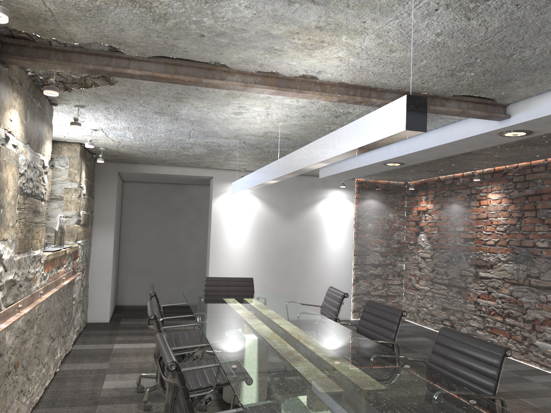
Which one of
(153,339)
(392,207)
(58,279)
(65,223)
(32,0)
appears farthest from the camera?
(392,207)

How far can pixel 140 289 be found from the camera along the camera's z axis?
7754 millimetres

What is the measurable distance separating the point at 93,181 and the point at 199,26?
4.73m

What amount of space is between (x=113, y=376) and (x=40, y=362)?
79 cm

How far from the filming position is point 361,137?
1783 mm

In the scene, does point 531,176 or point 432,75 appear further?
point 531,176

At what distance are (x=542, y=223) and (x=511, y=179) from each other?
0.52 meters

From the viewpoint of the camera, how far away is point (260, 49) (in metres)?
2.24

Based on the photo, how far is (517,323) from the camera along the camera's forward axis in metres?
4.02

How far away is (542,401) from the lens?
3.72 meters

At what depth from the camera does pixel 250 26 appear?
199cm

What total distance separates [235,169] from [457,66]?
468cm

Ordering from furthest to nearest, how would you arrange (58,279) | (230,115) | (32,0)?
(58,279) > (230,115) > (32,0)

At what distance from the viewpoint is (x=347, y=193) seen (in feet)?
23.9

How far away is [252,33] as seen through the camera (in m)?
2.06

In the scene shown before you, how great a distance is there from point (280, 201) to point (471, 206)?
2988mm

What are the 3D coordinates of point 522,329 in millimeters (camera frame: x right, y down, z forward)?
(2050, 1019, 3955)

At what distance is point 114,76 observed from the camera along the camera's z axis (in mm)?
2445

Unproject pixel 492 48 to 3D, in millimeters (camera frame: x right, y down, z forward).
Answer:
(967, -704, 2126)

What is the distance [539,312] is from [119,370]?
11.7ft

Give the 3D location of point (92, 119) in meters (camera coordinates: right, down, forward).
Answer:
(-1.49, -0.71, 3.89)

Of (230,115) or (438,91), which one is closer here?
(438,91)

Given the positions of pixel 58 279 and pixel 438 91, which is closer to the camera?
pixel 438 91
